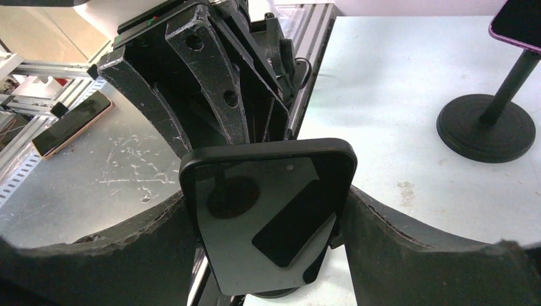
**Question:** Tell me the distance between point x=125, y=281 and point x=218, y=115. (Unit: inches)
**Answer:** They're about 3.9 in apart.

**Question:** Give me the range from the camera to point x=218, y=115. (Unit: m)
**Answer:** Point x=218, y=115 sits about 0.150 m away.

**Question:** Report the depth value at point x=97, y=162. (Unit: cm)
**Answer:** It's roughly 48.9 cm from the lens.

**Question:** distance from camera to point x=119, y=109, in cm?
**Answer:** Roughly 55.9 cm.

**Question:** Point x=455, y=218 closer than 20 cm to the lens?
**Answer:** No

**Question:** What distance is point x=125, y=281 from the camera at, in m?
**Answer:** Point x=125, y=281 sits about 0.069 m away.

